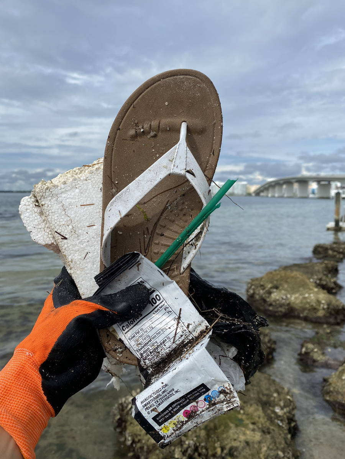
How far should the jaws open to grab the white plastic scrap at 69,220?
Somewhere near 7.0 centimetres.
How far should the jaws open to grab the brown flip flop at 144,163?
Somewhere near 9.4 centimetres.
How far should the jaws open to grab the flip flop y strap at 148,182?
Somewhere near 7.4 centimetres.
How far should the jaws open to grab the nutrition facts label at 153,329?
Somewhere near 5.6 centimetres.
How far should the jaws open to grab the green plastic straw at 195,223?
Somewhere near 0.7 centimetres.
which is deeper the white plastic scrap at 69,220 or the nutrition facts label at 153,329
The white plastic scrap is farther.
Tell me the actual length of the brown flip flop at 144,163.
Looks like 26.5 centimetres.
